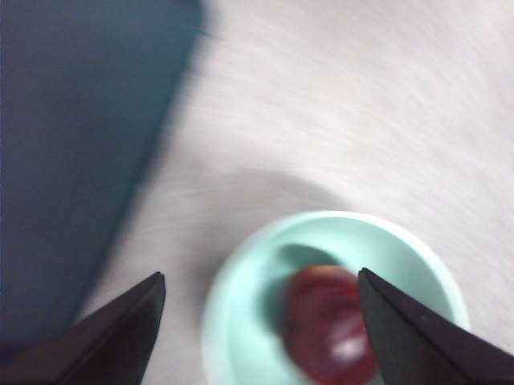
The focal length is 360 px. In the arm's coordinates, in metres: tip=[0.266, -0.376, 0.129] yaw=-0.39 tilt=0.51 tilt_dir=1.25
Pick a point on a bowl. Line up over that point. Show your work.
Bowl: at (267, 261)
Spot straight below the gripper: (271, 265)
Offset right in the image ≈ -0.003 m
Offset up in the image ≈ 0.003 m
Image right, in the arm's axes = (cos(yaw), sin(yaw)) = (cos(-0.39), sin(-0.39)) = (0.925, -0.380)
Image up, in the arm's axes = (-sin(yaw), cos(yaw)) = (0.380, 0.925)
Move = offset right × image right + offset up × image up = -0.003 × (0.925, -0.380) + 0.003 × (0.380, 0.925) = (-0.002, 0.004) m
Target = tip + move = (0.266, -0.376) + (-0.002, 0.004) = (0.264, -0.372) m
Distance to move = √((-0.002)² + 0.004²) = 0.004 m
Lined up already (within 0.02 m)? 0.004 < 0.02, so yes
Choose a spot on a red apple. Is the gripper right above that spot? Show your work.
Red apple: at (324, 330)
Spot straight below the gripper: (271, 265)
Offset right in the image ≈ 0.024 m
Offset up in the image ≈ -0.026 m
Image right, in the arm's axes = (cos(yaw), sin(yaw)) = (cos(-0.39), sin(-0.39)) = (0.925, -0.380)
Image up, in the arm's axes = (-sin(yaw), cos(yaw)) = (0.380, 0.925)
Move = offset right × image right + offset up × image up = 0.024 × (0.925, -0.380) + (-0.026) × (0.380, 0.925) = (0.012, -0.033) m
Target = tip + move = (0.266, -0.376) + (0.012, -0.033) = (0.278, -0.409) m
Distance to move = √(0.012² + (-0.033)²) = 0.035 m
Lined up (within 0.02 m)? 0.035 ≥ 0.02, so no
